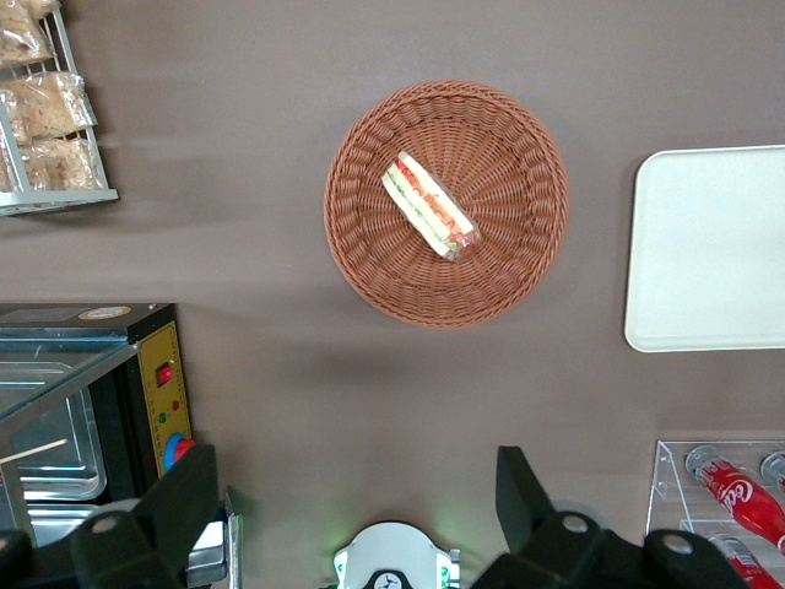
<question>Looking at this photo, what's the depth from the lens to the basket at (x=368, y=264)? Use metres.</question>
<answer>about 0.625 m</answer>
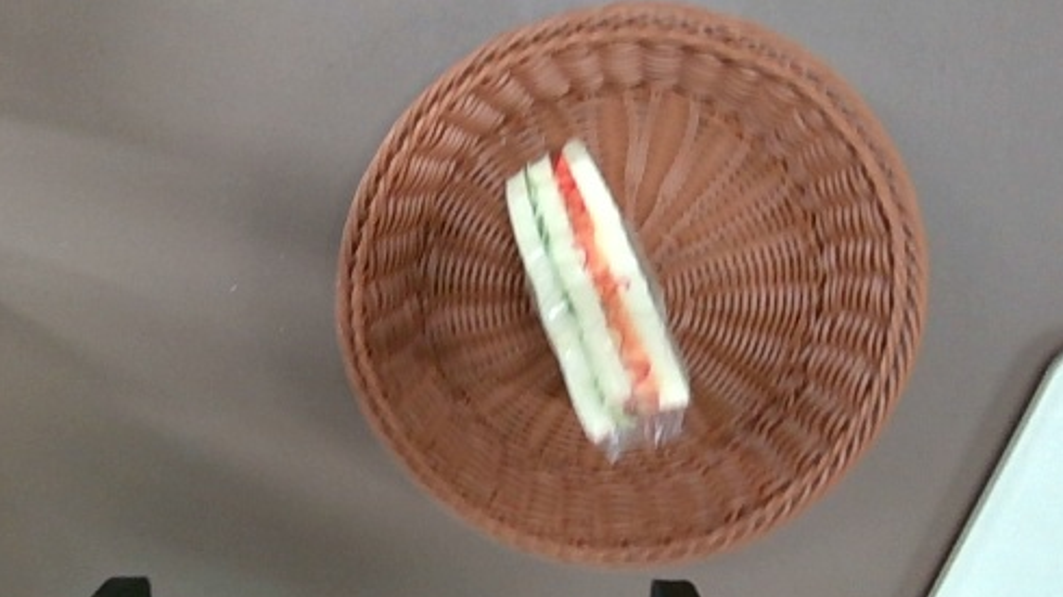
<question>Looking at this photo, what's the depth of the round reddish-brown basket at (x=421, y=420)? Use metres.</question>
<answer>about 0.470 m</answer>
